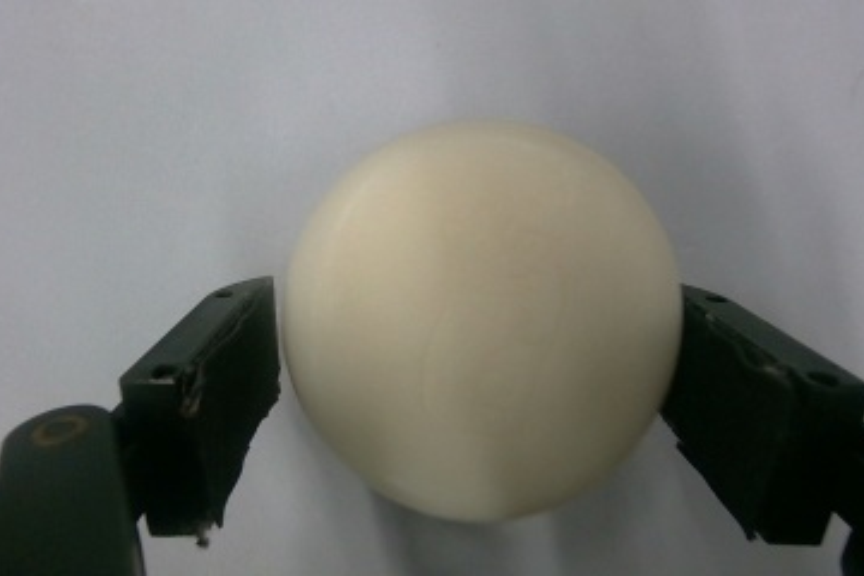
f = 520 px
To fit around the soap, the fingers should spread 2.3 in.
